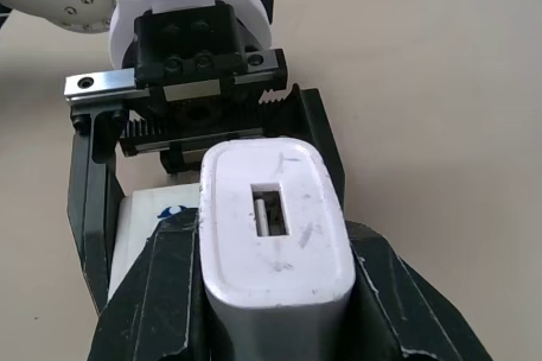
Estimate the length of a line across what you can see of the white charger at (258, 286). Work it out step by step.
Actual span ≈ 2.1 cm
Opposite edges: (207, 291), (353, 279)
Apparent span = √((353 − 207)² + (291 − 279)²) = 146 px
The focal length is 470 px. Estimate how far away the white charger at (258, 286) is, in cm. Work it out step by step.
Distance = focal length × actual span ÷ apparent span = 470 × 2.1 ÷ 146 = 6.8 cm
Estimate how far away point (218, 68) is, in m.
0.146
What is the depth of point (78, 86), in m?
0.155
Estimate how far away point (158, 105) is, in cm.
15.6
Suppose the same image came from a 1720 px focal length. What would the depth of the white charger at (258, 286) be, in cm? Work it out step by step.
Distance = focal length × actual span ÷ apparent span = 1720 × 2.1 ÷ 146 = 24.7 cm
